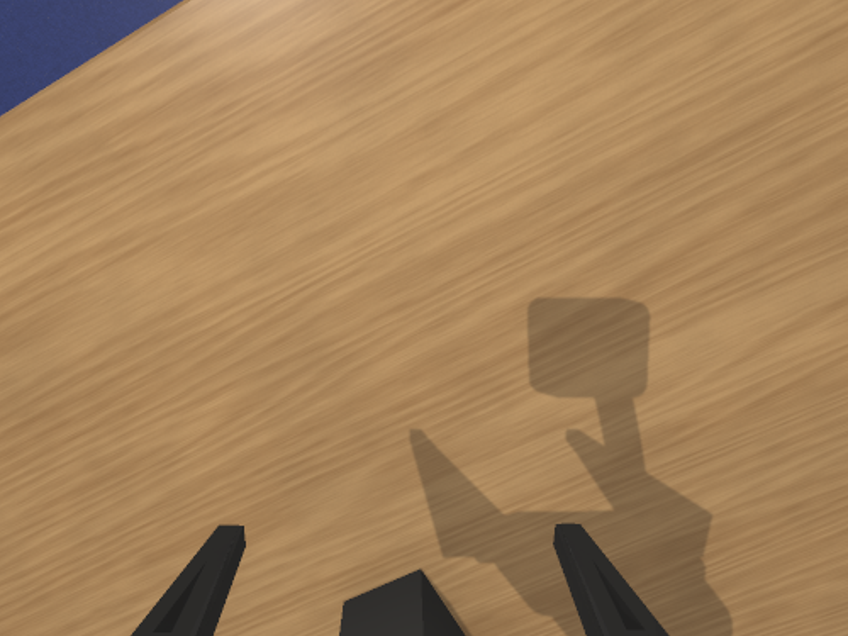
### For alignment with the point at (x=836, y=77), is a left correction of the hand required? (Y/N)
N

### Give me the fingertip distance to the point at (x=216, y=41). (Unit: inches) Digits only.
6.9

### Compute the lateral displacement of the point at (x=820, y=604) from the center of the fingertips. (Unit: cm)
right by 21.6

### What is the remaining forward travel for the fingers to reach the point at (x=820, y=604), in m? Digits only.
0.120

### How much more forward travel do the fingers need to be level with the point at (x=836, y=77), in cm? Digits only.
12.2

